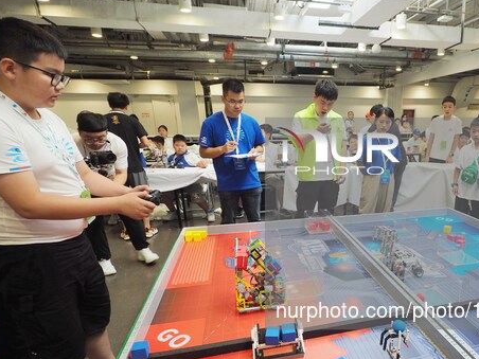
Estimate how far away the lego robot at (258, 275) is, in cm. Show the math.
Endpoints: (258, 237), (258, 310)
Actual span ≈ 27.8 cm
Span in the image = 310 - 237 = 73 px
Focal length ≈ 300 px
Distance = focal length * actual span / span in the image = 300 * 27.8 / 73 = 114.2 cm
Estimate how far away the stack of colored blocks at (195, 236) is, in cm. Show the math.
Endpoints: (184, 235), (207, 235)
Actual span ≈ 13.8 cm
Span in the image = 207 - 184 = 23 px
Distance = focal length * actual span / span in the image = 300 * 13.8 / 23 = 180.0 cm
